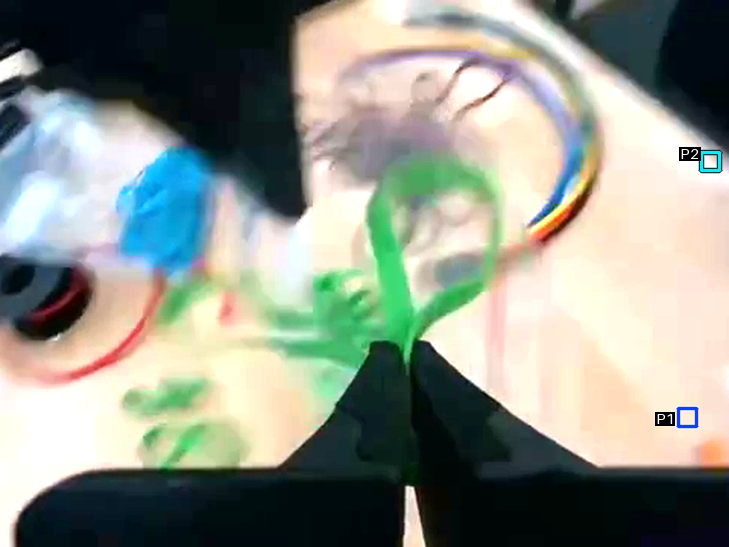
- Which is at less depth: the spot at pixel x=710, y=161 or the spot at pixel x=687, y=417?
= spot at pixel x=687, y=417
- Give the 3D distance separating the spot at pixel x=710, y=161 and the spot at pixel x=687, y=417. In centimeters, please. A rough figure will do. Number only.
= 19
